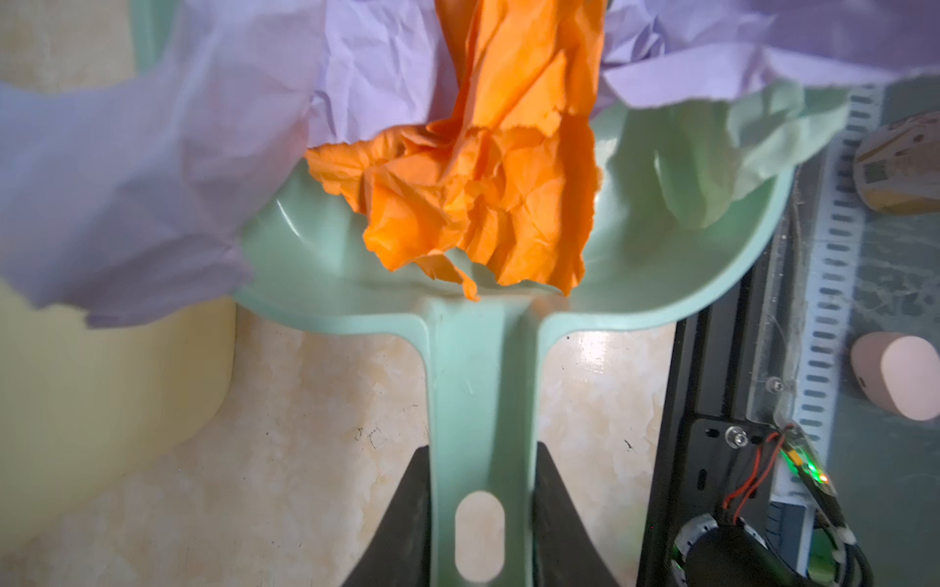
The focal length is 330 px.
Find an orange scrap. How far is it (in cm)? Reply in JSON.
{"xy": [484, 182], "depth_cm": 7.8}
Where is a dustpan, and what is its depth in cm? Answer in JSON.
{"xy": [475, 380], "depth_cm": 7.9}
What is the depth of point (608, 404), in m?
0.267
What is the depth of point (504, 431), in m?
0.079
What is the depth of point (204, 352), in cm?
22.8
